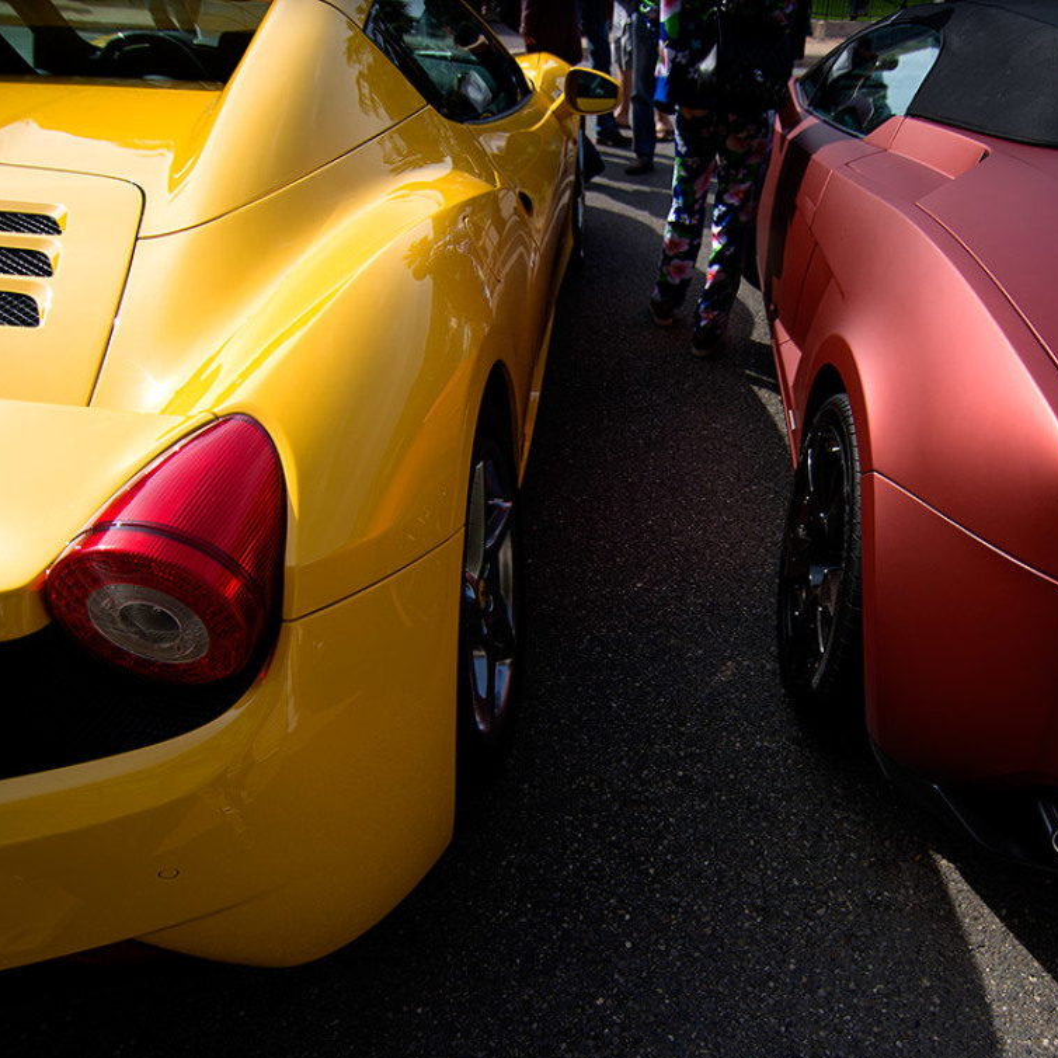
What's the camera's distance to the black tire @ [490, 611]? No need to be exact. 1.7 m
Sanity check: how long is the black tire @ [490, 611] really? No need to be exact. 0.6 m
